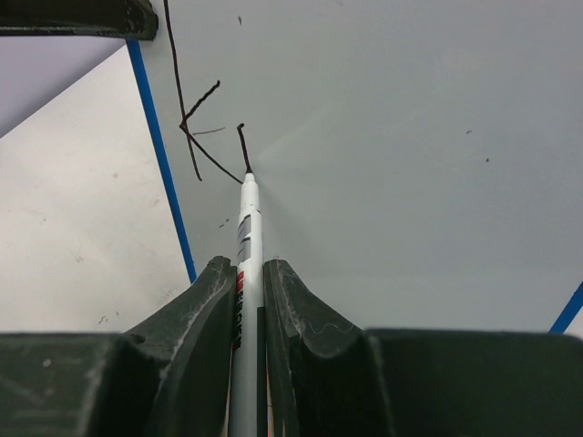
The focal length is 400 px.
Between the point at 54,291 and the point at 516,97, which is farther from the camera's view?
the point at 54,291

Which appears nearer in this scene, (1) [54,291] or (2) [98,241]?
(1) [54,291]

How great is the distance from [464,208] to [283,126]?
87 mm

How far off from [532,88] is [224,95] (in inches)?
4.69

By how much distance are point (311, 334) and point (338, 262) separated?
5.66 inches

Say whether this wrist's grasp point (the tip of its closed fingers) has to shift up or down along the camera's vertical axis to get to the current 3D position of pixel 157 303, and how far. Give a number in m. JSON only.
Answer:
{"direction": "down", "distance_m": 0.065}

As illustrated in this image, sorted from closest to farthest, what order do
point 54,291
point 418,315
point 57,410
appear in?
point 57,410 < point 418,315 < point 54,291

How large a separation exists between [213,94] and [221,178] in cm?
4.5

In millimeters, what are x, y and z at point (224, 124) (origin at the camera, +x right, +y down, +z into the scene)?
(-32, -45, 185)

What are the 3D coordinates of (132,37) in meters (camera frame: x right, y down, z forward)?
(-0.066, -0.075, 0.158)

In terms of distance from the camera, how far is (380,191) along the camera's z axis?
7.34 inches

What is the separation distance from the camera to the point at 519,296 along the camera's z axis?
0.661 feet

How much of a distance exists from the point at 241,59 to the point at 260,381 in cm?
12.7

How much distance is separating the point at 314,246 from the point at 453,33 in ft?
0.387

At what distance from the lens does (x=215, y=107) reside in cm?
18.1

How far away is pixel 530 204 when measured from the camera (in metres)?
0.172

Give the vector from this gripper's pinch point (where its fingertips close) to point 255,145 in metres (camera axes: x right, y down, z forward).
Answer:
(-0.001, -0.053, 0.040)

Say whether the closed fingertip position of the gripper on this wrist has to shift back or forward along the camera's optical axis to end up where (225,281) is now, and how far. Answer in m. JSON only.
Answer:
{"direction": "back", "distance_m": 0.038}

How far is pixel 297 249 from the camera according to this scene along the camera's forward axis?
0.221 m

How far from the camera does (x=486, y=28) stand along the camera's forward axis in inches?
5.42

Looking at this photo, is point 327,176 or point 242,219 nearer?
point 242,219

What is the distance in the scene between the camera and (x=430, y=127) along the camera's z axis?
0.163m

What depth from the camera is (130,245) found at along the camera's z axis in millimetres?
419

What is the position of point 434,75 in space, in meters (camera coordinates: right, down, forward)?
(0.053, -0.053, 0.151)

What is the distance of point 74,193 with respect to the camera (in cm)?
47.1

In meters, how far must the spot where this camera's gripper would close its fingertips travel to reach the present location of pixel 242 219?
0.024

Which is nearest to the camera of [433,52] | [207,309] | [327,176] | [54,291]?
[207,309]
